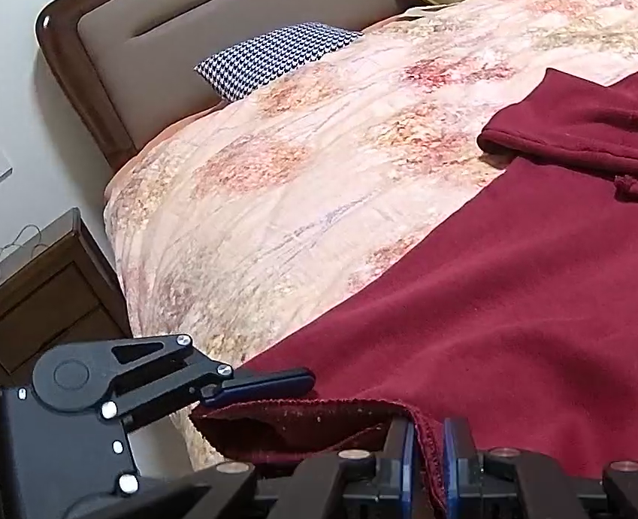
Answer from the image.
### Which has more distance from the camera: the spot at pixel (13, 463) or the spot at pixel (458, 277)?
The spot at pixel (458, 277).

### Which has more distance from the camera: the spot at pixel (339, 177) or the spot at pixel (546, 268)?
The spot at pixel (339, 177).

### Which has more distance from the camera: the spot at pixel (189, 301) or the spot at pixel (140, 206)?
The spot at pixel (140, 206).

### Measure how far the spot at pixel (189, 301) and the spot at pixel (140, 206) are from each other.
~41.1 cm.

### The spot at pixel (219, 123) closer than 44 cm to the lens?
No.

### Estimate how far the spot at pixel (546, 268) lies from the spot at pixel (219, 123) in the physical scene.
~83.0 cm.

